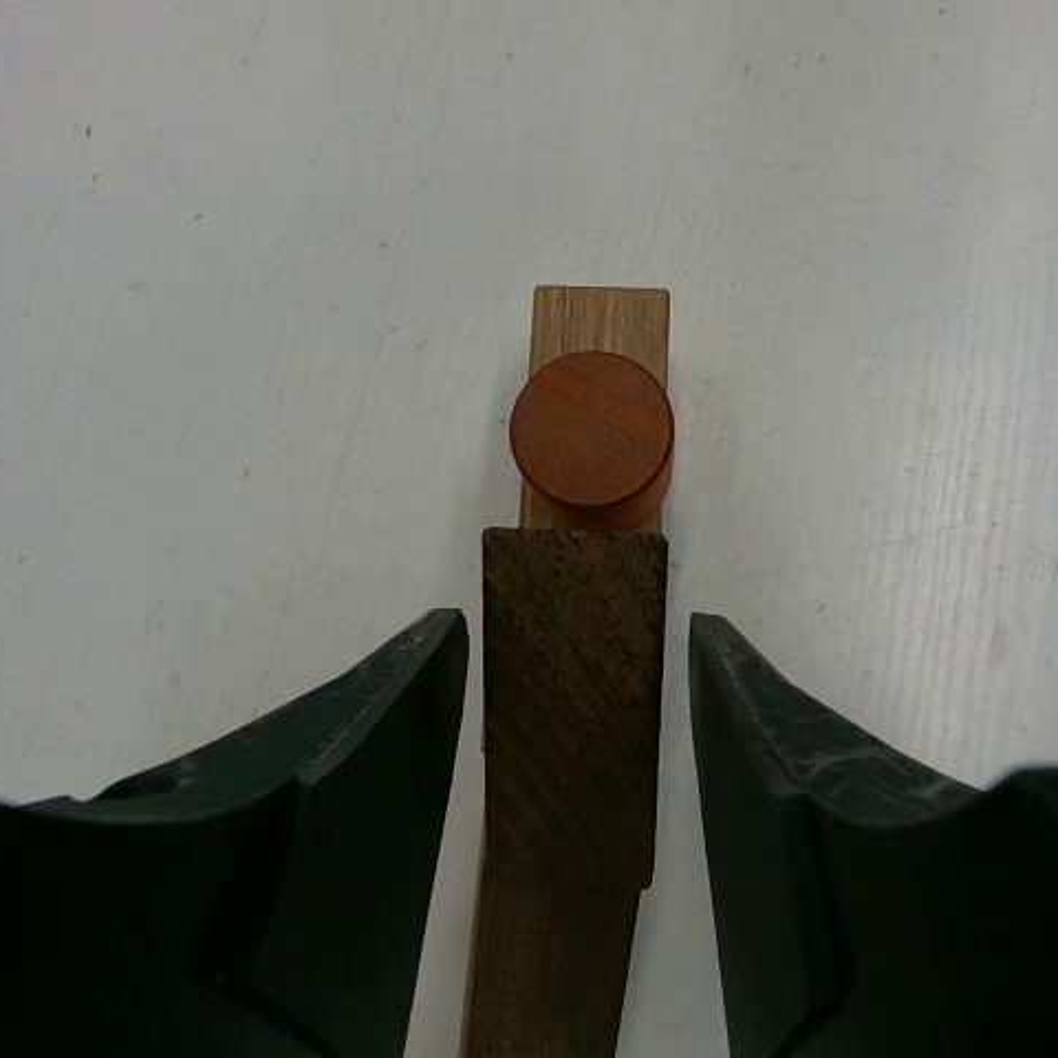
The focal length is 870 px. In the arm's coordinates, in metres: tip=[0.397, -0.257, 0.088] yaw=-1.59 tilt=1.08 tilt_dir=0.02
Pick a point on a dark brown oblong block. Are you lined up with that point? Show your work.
Dark brown oblong block: pixel (574, 600)
Going straight down, the gripper lands at: (573, 634)
Error right in the picture ≈ 0.001 m
Error up in the picture ≈ 0.004 m
Picture right, in the arm's axes = (cos(yaw), sin(yaw)) = (cos(-1.59), sin(-1.59)) = (-0.019, -1.000)
Picture up, in the arm's axes = (-sin(yaw), cos(yaw)) = (1.000, -0.019)
Move = error right × picture right + error up × picture up = 0.001 × (-0.019, -1.000) + 0.004 × (1.000, -0.019) = (0.004, -0.001) m
New position = tip + move = (0.397, -0.257) + (0.004, -0.001) = (0.401, -0.258) m
Length of the move = √(0.004² + (-0.001)²) = 0.004 m
Lined up (within 0.02 m)? 0.004 < 0.02, so yes
